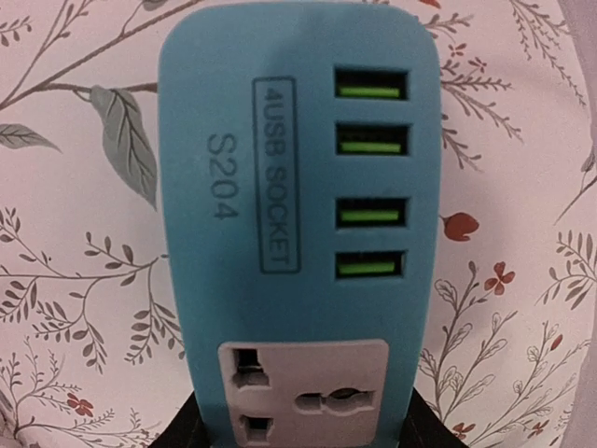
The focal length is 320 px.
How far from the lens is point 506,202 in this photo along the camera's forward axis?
86 mm

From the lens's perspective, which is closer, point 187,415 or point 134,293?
point 187,415

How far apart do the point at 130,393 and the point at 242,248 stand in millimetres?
92

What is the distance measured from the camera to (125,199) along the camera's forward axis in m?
0.082

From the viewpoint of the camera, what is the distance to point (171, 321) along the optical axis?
9.0 centimetres

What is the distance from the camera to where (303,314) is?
0.057 metres

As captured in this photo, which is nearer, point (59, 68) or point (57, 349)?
point (59, 68)

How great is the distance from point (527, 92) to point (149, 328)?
0.144m

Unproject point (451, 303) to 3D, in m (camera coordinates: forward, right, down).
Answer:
(0.092, 0.049, 0.026)

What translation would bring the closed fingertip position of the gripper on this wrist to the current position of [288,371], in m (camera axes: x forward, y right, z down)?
(-0.033, -0.003, -0.023)

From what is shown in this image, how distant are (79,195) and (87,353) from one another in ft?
0.193

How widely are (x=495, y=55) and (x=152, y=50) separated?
0.102 meters

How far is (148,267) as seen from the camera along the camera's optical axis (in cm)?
8.6

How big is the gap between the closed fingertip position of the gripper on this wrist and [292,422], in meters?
0.031

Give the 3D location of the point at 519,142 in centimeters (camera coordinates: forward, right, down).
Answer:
(8.2, 6.9, -2.5)

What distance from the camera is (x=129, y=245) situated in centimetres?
8.5

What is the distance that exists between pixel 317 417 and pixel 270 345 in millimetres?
23

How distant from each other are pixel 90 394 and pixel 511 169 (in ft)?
0.577

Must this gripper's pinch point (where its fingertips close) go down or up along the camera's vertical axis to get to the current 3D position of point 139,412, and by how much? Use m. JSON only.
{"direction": "down", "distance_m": 0.022}

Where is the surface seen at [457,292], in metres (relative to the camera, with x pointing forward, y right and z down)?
(0.092, 0.050, 0.023)

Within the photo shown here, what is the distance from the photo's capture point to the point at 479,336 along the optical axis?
96mm

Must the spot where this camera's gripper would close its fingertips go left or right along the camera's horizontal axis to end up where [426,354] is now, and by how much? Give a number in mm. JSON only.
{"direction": "right", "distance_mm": 42}

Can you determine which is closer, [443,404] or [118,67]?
[118,67]

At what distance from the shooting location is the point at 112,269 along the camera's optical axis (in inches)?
3.39

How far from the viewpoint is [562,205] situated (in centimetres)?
8.7
